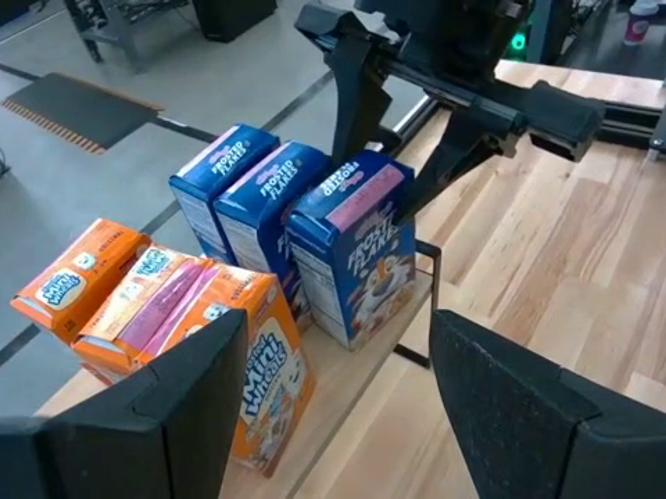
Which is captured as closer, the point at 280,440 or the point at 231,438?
the point at 231,438

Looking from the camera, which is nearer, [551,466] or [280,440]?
[551,466]

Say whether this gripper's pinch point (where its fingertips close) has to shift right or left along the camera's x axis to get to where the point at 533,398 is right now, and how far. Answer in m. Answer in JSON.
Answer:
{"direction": "right", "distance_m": 0.027}

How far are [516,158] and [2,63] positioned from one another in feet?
15.636

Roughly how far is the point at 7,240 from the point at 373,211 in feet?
8.190

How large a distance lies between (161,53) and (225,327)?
3.879 m

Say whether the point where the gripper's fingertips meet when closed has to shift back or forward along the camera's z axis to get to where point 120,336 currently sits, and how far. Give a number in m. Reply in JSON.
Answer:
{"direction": "forward", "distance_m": 0.097}

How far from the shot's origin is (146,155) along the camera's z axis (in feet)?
8.064

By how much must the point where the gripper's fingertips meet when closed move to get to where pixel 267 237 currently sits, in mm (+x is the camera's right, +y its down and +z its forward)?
(-42, -27, 152)

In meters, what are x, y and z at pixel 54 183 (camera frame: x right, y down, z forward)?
(-1.556, -0.369, 2.408)

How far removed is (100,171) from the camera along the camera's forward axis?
7.966 ft

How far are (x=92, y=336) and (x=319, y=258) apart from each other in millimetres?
122

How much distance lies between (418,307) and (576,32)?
248.6 centimetres

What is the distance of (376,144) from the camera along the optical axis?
27.90 inches

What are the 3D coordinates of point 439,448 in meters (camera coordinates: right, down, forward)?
(0.096, 0.182, 0.414)

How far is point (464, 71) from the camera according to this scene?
246mm

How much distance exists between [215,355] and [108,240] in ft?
0.686

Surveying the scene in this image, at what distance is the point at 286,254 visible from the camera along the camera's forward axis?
0.277m

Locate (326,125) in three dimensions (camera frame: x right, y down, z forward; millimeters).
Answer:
(-36, -659, 2397)

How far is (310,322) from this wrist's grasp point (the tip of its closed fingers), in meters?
0.227

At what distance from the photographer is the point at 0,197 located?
2387 mm

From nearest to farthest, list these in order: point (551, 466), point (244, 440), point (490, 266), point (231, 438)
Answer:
point (551, 466), point (231, 438), point (244, 440), point (490, 266)

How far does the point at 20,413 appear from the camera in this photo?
1.465 m

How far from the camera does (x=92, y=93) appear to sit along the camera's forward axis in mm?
3106

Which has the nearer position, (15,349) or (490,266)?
(490,266)

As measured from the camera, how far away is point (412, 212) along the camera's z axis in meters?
0.271

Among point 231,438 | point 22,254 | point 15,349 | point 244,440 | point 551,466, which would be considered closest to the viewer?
point 551,466
